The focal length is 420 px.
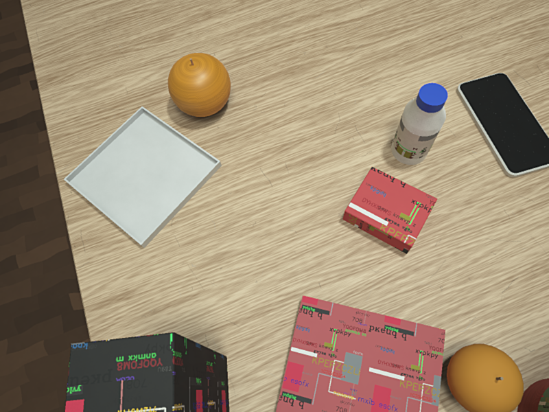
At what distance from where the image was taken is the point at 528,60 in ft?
1.950

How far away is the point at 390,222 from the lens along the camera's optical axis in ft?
1.573

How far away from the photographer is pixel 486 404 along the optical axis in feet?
1.236

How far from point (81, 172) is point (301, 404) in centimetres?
40.3

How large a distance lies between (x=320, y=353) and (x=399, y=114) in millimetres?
333

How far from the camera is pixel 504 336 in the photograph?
44.8 centimetres

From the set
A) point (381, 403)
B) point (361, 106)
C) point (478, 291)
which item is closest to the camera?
point (381, 403)

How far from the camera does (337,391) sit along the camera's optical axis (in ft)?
1.382

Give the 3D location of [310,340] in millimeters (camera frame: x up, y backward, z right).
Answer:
(-142, -443, 38)

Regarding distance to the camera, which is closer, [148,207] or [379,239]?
[379,239]

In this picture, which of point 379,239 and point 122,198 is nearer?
point 379,239

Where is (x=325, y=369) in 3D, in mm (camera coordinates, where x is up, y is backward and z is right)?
(-168, -430, 53)

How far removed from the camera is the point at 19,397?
1.244m

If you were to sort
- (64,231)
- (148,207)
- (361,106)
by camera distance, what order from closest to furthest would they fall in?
(148,207), (361,106), (64,231)

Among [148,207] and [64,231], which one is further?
[64,231]

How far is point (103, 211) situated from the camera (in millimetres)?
527

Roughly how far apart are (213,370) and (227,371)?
7.5cm

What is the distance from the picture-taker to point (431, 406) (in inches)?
16.17

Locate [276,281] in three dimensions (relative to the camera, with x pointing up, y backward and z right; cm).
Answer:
(-8.8, -48.9, 0.3)

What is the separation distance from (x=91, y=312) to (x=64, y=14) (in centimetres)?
50.5

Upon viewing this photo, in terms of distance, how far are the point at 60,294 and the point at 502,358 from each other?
1344 mm

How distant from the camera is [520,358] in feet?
1.439

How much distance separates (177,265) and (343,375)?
226 mm
